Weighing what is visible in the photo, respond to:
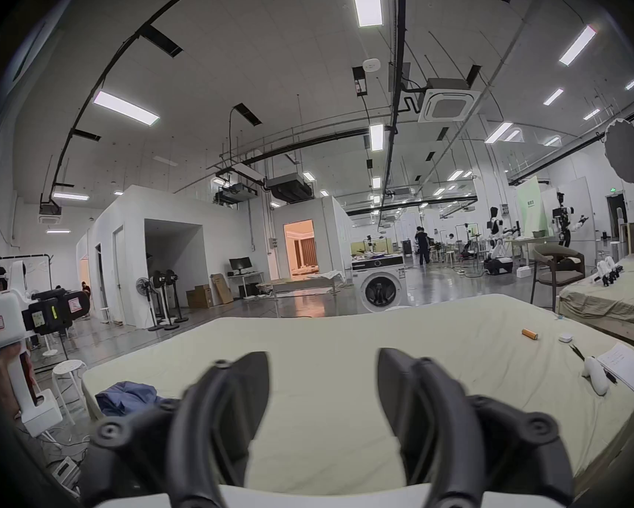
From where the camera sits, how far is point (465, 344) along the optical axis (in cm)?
56.6

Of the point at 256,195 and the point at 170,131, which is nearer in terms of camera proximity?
the point at 170,131

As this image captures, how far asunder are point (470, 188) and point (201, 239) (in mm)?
10733

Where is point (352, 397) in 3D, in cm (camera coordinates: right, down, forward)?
(8.9, 37.4, 46.1)

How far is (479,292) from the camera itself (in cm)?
283.2

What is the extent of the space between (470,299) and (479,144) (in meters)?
7.636

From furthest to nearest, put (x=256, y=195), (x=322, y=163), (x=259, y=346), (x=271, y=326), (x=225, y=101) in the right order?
(x=322, y=163) → (x=256, y=195) → (x=225, y=101) → (x=271, y=326) → (x=259, y=346)

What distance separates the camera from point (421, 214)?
7886 millimetres

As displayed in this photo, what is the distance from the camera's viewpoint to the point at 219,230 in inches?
244.47

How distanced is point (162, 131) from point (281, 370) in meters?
7.379

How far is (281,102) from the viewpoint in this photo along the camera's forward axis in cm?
488.6

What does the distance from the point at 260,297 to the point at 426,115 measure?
6344mm

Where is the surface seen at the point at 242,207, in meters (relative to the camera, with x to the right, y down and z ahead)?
(-2.782, -1.743, 7.415)

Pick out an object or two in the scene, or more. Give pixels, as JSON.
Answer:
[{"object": "orange cylinder", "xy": [529, 334]}, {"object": "shirt", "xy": [124, 397]}]

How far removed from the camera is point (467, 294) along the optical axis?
2938 mm

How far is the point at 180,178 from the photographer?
770.6 cm

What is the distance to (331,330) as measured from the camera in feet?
3.315
